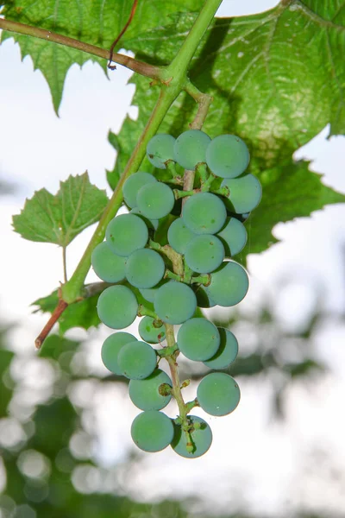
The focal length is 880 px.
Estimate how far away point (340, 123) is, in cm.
42.9
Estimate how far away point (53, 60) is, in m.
0.432
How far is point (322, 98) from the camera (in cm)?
43.5
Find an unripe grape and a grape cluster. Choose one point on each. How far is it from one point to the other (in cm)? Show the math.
Unripe grape: pixel (204, 213), depth ≈ 28.4 cm
Grape cluster: pixel (177, 282), depth ≈ 29.1 cm
Difference in the image plane ≈ 2.4 cm
Depth difference = 29.1 - 28.4 = 0.7 cm
Straight-line distance = √(difference in the image plane² + depth difference²) = √(2.4² + 0.7²) = 2.5 cm
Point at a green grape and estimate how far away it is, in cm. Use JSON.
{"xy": [227, 156], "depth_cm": 28.9}
